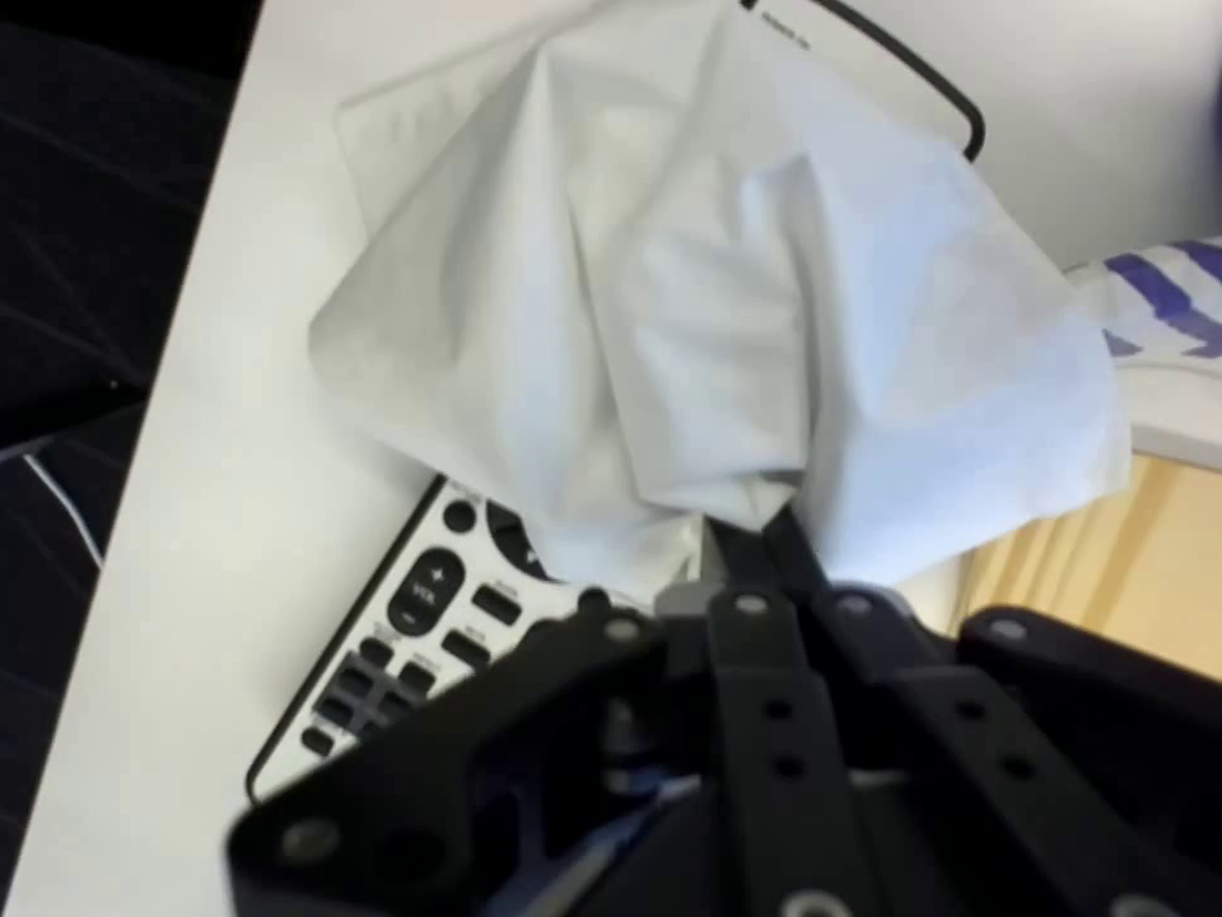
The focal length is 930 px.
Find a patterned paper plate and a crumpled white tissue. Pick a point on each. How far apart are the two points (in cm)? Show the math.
Patterned paper plate: at (1218, 298), depth ≈ 17.4 cm
Crumpled white tissue: at (707, 293), depth ≈ 15.2 cm
Difference in the image plane ≈ 9.8 cm
Depth difference = 17.4 - 15.2 = 2.2 cm
Distance = √(difference in the image plane² + depth difference²) = √(9.8² + 2.2²) = 10.0 cm
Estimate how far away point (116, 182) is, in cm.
92.6
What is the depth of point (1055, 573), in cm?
19.9
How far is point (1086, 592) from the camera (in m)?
0.200
